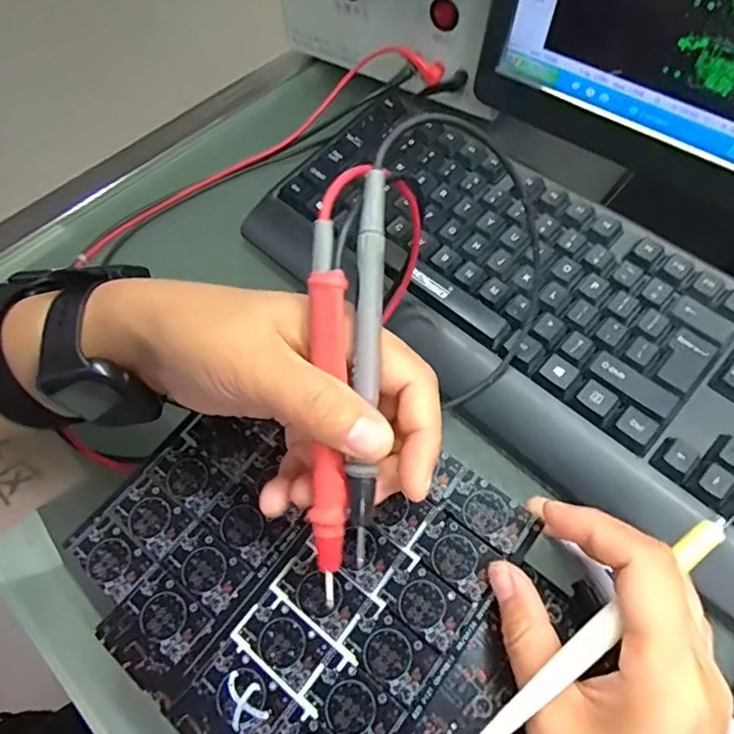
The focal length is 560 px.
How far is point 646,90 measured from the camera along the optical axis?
31.3 cm

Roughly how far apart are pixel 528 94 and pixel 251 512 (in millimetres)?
307

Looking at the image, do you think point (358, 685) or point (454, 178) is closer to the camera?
point (358, 685)

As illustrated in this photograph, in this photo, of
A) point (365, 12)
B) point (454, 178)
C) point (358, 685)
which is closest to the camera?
point (358, 685)

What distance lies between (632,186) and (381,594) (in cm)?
33.0

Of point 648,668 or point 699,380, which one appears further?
point 699,380

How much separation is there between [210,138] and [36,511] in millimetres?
306

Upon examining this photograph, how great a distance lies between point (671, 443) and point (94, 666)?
30.9 cm

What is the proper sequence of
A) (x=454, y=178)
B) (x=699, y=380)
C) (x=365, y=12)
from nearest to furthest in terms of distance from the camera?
(x=699, y=380) → (x=454, y=178) → (x=365, y=12)

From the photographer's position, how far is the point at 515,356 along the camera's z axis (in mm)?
311

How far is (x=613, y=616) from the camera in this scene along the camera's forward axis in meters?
0.201

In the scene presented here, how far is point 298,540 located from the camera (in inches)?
9.79

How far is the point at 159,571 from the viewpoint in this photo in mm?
246

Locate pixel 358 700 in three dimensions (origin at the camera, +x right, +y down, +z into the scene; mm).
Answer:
(-4, 133, 222)

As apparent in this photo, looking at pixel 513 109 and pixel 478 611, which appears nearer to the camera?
pixel 478 611

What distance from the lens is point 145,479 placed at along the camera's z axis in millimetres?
265

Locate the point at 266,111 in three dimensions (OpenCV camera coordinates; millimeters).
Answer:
(-86, -218, 475)

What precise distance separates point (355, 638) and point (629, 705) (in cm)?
10.4

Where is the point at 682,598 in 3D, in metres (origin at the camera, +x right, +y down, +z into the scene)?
(0.106, 0.077, 0.186)

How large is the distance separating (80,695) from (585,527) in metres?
0.246

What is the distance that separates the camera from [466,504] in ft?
0.823

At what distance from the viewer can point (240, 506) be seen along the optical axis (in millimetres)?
258

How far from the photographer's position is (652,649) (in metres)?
0.180
